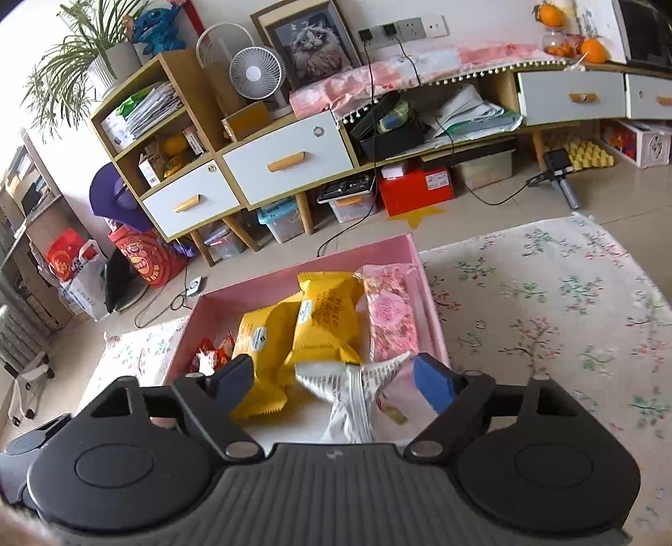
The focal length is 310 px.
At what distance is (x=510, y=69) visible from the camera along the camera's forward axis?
612 millimetres

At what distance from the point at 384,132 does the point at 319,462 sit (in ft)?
2.844

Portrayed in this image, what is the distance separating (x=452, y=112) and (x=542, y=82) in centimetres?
30.9

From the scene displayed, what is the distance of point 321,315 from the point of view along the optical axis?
0.243 m

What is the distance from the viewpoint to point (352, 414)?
17.3cm

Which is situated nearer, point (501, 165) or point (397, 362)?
point (397, 362)

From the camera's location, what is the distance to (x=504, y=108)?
0.721 metres

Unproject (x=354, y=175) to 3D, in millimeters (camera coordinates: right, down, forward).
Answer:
(66, -348, 944)

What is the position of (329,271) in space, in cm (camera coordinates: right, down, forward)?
(-0.4, -1.4, 31.1)

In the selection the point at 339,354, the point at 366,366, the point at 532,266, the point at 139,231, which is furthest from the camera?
the point at 139,231

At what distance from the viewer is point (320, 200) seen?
0.966 metres

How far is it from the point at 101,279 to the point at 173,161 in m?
0.819

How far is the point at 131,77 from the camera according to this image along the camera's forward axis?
2.165 ft

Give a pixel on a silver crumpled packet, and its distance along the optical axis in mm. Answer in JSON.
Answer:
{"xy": [353, 390], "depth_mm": 178}

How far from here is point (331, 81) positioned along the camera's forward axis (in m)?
0.771

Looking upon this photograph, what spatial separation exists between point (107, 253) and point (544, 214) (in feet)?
6.311

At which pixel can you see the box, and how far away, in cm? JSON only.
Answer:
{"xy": [432, 316], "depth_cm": 21.6}

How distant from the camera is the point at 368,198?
98.4cm

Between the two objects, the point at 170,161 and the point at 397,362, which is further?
the point at 170,161
